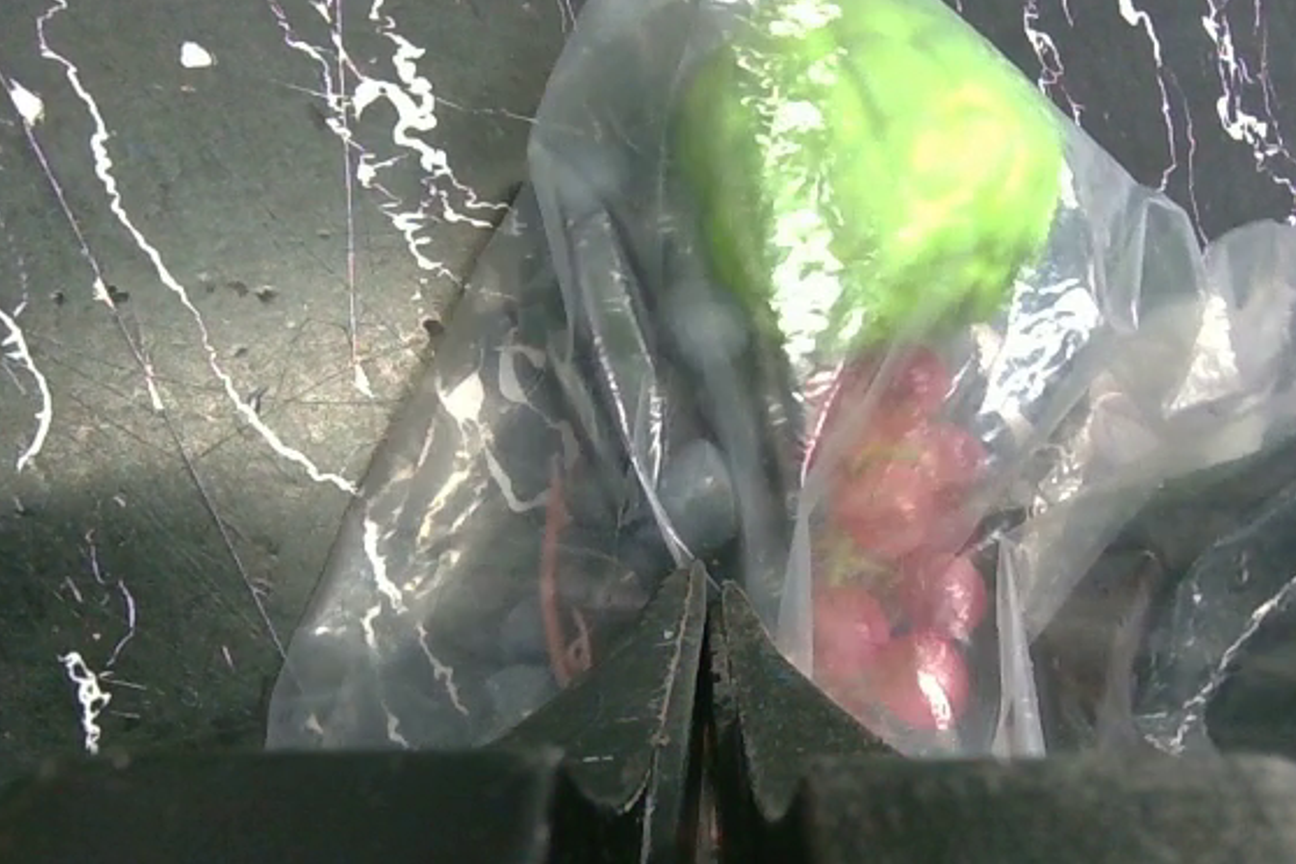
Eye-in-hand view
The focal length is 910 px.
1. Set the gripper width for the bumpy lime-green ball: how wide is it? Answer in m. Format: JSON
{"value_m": 0.066}
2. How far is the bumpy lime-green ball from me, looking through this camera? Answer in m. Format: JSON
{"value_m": 0.154}
